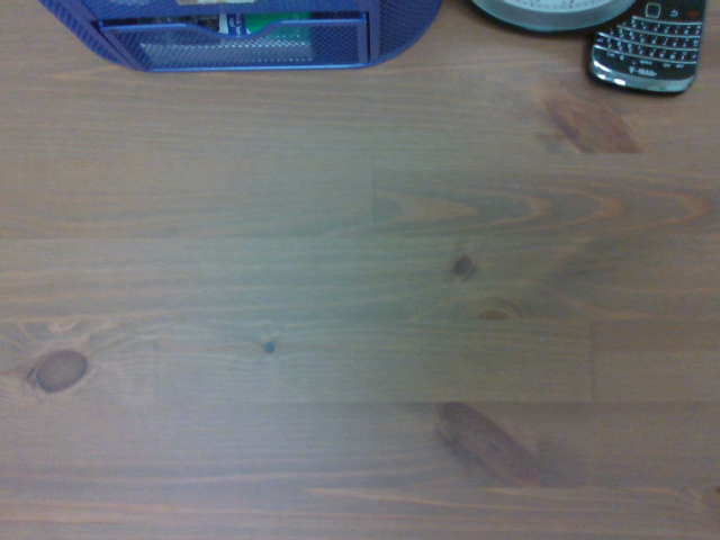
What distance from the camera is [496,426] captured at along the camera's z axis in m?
0.375

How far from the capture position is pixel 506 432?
1.228 feet

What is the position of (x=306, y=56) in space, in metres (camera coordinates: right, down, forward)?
(-0.031, -0.118, 0.389)

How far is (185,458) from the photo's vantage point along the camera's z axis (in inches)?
14.79

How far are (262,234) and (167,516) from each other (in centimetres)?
16.2

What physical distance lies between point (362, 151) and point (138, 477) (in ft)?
0.720

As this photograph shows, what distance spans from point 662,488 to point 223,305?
0.259 meters

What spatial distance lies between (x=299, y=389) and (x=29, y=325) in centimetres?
15.5

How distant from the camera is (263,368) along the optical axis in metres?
0.380

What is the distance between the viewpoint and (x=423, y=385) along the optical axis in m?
0.378

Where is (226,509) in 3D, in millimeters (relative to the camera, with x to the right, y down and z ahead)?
(-73, 133, 373)

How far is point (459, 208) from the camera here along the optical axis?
1.274ft

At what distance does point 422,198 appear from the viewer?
1.277 feet

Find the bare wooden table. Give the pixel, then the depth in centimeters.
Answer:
(360, 315), 38.2 centimeters

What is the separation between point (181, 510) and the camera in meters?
0.373
